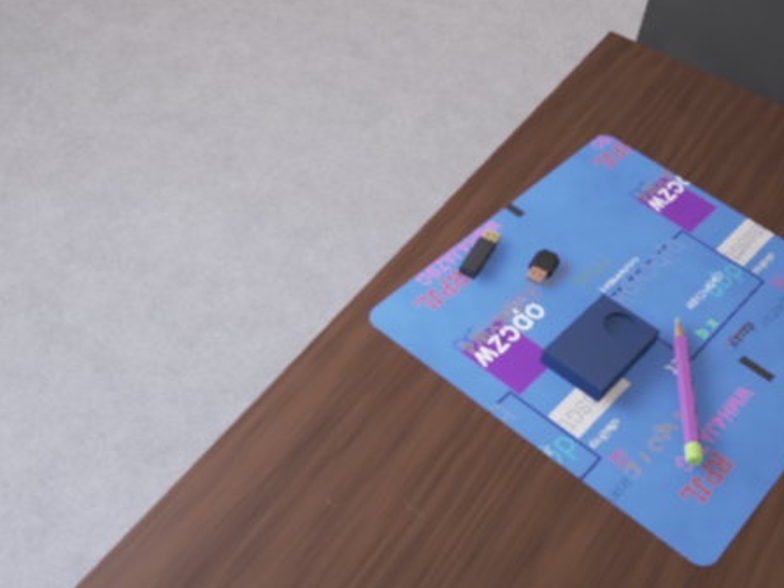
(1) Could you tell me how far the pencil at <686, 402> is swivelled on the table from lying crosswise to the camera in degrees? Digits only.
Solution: 85
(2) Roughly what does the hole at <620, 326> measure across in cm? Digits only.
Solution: 2.5
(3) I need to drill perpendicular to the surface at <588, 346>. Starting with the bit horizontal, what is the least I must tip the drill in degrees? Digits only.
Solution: 90
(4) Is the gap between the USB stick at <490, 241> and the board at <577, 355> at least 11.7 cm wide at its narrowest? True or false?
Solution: false
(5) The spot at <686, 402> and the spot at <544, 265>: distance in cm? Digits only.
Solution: 14.8
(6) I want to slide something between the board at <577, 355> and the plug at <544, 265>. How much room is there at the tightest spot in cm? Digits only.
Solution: 4.1
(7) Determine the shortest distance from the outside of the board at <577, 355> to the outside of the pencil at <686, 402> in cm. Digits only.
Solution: 1.1
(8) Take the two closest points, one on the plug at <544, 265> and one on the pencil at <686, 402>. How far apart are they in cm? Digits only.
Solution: 9.5
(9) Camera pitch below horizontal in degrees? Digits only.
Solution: 48
